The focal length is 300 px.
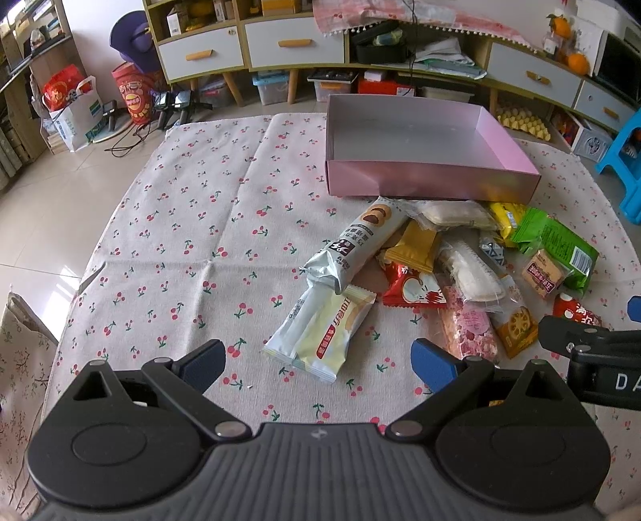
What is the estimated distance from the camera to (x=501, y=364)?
0.712 ft

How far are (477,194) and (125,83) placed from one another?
153.3cm

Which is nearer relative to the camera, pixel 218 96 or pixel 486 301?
pixel 486 301

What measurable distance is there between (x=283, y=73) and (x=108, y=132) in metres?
1.00

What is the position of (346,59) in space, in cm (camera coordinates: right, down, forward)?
(10.7, -78.9, 90.1)

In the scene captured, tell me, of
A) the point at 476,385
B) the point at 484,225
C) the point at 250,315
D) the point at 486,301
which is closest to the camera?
the point at 476,385

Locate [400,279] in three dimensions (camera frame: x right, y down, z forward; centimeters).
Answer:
(6.6, 0.5, 23.2)

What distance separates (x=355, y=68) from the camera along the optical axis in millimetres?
973

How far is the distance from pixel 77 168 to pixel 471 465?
5.796 feet

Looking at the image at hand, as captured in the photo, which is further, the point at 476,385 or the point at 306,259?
the point at 306,259

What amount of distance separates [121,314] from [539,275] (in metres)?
0.43

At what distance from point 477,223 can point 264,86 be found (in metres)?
1.13

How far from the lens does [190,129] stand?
1.461ft

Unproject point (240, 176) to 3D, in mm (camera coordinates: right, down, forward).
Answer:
(-98, -122, 359)

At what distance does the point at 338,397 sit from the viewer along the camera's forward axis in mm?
212

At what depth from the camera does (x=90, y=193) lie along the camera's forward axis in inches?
37.75

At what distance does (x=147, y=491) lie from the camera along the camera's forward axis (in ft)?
0.12

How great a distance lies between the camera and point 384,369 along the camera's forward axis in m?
0.22

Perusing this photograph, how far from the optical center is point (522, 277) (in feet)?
0.86

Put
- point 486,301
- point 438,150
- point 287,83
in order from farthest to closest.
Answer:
point 287,83, point 438,150, point 486,301

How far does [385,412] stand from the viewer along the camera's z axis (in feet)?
0.66

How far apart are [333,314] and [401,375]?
0.07m
